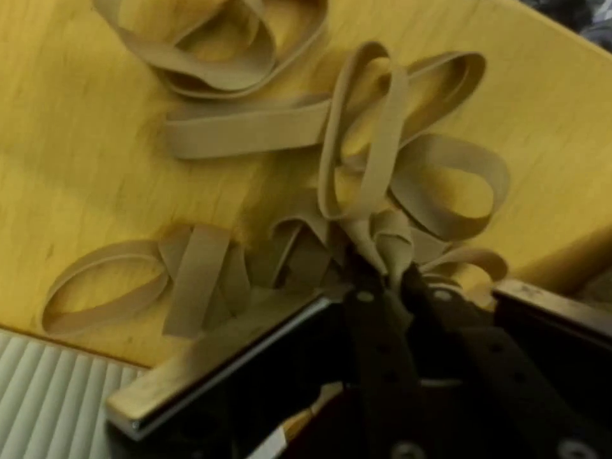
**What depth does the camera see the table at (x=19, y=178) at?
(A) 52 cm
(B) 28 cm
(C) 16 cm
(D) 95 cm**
C

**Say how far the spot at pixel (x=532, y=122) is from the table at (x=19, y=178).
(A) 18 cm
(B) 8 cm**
A

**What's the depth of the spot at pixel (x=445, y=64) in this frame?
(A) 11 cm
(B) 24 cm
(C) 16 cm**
C

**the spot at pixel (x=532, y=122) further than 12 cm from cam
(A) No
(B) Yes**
B

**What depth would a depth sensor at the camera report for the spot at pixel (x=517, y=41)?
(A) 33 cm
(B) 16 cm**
B

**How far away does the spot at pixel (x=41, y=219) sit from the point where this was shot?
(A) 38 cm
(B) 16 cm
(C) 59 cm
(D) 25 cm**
B

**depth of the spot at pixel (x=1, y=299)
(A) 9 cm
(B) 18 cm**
B

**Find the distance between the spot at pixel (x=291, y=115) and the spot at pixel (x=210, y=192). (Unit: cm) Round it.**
4 cm.

